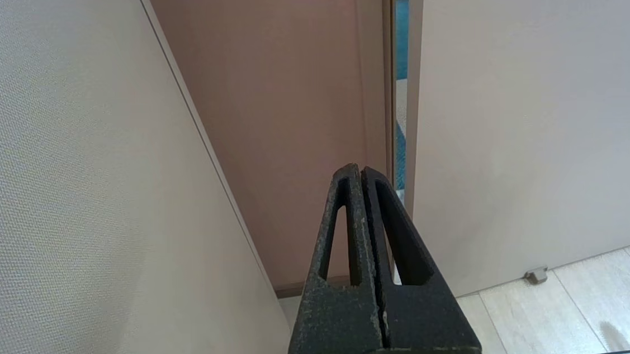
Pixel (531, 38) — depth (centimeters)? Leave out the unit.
46

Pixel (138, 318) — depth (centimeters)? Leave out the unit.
28

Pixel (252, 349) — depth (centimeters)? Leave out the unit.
54

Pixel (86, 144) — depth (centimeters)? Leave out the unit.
25

